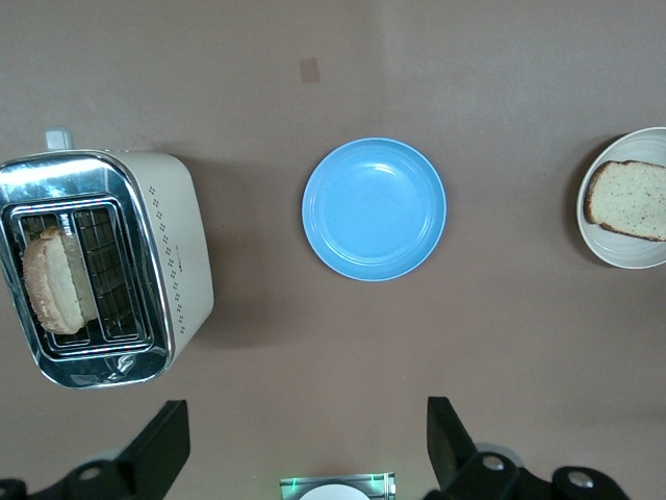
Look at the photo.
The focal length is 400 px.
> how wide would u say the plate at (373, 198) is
Roughly 20.0 cm
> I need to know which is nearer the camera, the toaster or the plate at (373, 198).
The toaster
